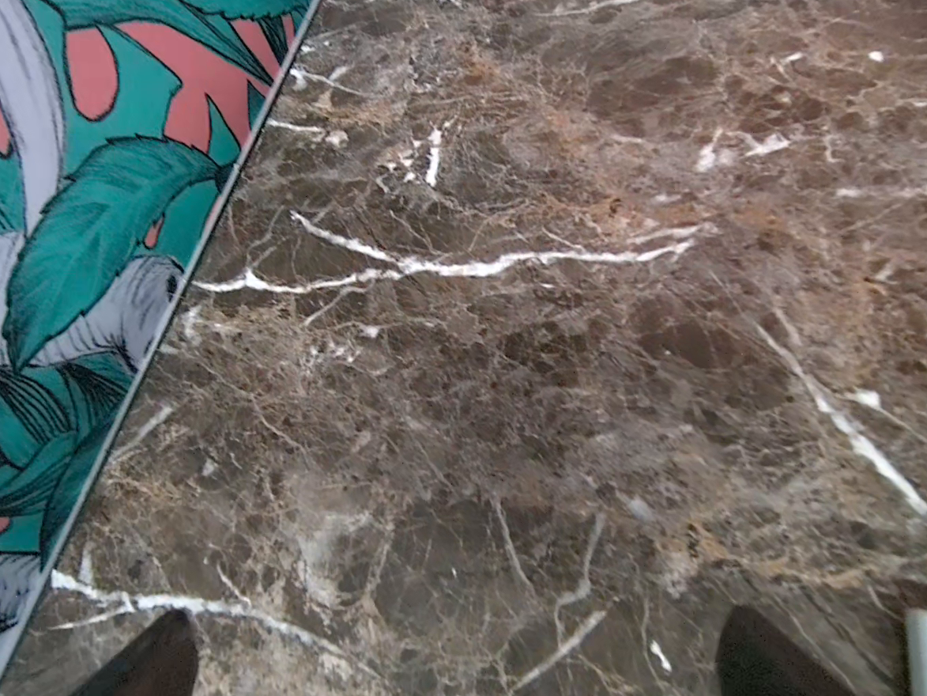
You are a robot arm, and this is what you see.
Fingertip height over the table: 13.7 cm
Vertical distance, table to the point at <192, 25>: 3.6 cm
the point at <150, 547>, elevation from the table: 0.0 cm
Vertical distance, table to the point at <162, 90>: 3.2 cm
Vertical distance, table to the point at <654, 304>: 0.0 cm
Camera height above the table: 24.0 cm
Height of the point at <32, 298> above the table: 4.0 cm
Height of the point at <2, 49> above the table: 11.1 cm
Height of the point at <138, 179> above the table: 1.7 cm
